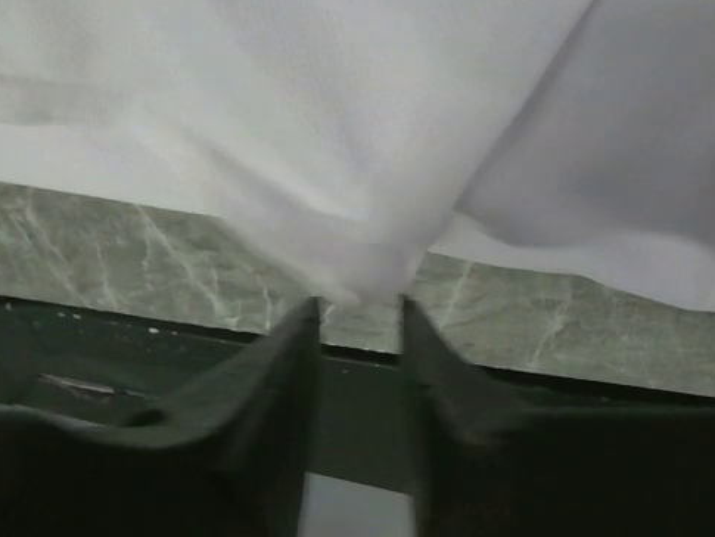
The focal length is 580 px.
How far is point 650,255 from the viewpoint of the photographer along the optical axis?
0.165 meters

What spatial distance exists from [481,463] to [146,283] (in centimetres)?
25.2

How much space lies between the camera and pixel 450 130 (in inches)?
5.98

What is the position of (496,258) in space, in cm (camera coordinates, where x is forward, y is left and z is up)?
(18.7, -4.5, 0.3)

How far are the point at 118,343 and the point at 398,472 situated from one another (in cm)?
16.6

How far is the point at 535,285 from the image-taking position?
18.9 cm

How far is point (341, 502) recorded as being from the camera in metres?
0.372

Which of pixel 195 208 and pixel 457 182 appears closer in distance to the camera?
pixel 457 182

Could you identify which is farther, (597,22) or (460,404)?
(597,22)

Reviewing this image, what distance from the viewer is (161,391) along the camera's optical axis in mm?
340

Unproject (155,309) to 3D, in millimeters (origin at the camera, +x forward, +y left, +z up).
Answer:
(286, 98, -19)

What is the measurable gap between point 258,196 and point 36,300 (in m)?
0.197

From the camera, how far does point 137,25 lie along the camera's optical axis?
17.0cm

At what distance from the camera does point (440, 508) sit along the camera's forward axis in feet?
0.180

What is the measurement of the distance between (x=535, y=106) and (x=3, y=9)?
16.9 centimetres

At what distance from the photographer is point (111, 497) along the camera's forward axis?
46 millimetres

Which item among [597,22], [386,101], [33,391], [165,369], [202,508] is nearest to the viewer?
[202,508]

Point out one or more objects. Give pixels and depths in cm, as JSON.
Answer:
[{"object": "white t-shirt", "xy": [267, 67], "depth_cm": 16.2}]
